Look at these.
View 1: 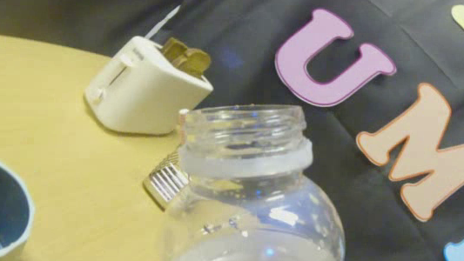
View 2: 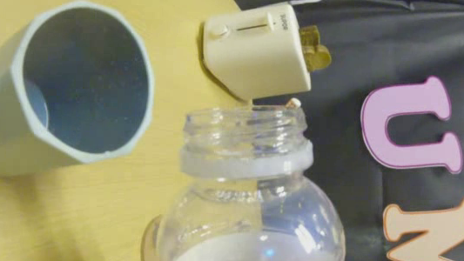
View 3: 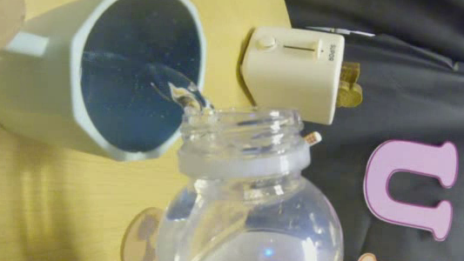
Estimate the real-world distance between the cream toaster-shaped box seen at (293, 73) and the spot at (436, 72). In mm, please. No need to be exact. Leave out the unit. 732
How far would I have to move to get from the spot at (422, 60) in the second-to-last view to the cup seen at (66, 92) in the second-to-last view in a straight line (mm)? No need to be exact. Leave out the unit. 957
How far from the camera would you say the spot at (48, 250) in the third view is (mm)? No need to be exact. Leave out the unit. 170
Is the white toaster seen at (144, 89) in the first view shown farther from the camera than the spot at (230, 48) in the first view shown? no
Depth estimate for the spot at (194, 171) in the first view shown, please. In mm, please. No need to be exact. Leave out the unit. 86
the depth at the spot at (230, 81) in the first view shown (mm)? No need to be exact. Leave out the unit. 895
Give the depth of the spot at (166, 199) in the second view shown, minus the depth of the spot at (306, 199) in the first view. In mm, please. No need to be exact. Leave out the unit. 238
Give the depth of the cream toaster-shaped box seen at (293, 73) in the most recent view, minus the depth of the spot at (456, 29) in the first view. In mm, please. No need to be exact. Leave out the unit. -221
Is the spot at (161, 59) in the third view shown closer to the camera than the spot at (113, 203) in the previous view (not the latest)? yes
